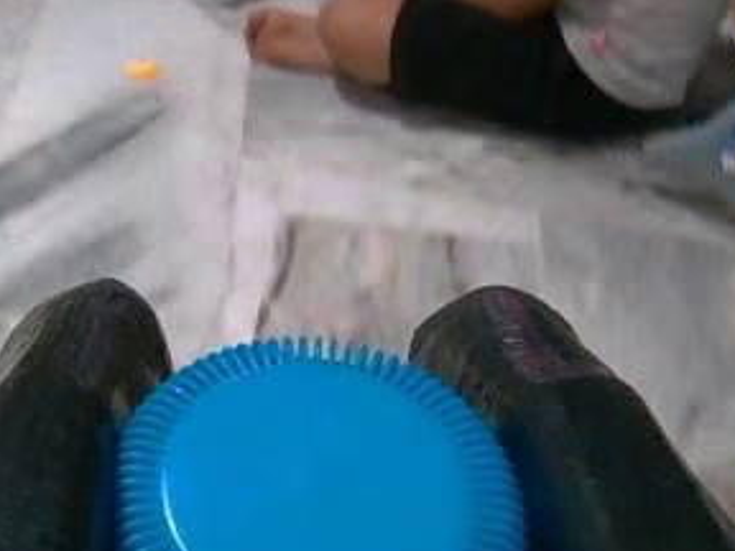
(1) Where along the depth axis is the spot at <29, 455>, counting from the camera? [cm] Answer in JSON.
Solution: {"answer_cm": 6.1}
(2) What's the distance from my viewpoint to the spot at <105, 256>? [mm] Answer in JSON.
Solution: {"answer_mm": 1161}
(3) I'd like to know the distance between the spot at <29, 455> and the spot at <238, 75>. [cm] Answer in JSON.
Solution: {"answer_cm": 142.3}
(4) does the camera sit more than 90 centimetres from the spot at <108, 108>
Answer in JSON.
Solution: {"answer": true}
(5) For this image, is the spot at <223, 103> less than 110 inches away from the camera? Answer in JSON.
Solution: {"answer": true}
